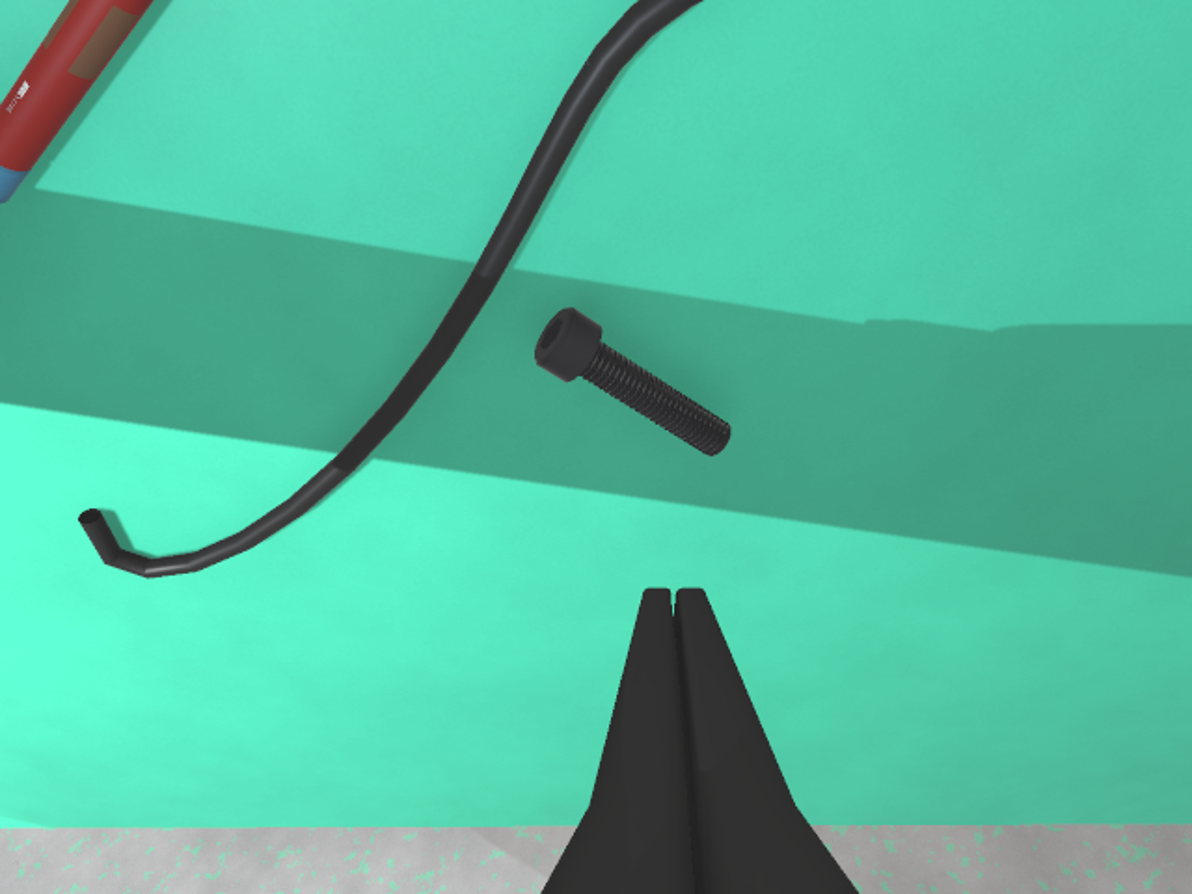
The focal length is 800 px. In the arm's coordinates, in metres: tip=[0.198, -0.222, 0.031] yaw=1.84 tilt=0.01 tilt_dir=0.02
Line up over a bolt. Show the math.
Bolt: at (624, 380)
Spot straight below the gripper: (645, 285)
Error right in the picture ≈ -0.005 m
Error up in the picture ≈ -0.018 m
Picture right, in the arm's axes = (cos(yaw), sin(yaw)) = (cos(1.84), sin(1.84)) = (-0.266, 0.964)
Picture up, in the arm's axes = (-sin(yaw), cos(yaw)) = (-0.964, -0.266)
Move = error right × picture right + error up × picture up = -0.005 × (-0.266, 0.964) + (-0.018) × (-0.964, -0.266) = (0.019, 0.000) m
Goal = tip + move = (0.198, -0.222) + (0.019, 0.000) = (0.217, -0.222) m
Distance to move = √(0.019² + 0.000²) = 0.019 m
Lined up already (within 0.02 m)? 0.019 < 0.02, so yes
